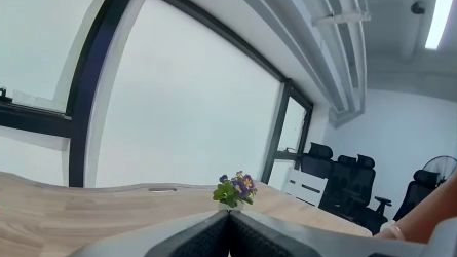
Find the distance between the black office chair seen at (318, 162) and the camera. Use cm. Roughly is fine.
164 cm
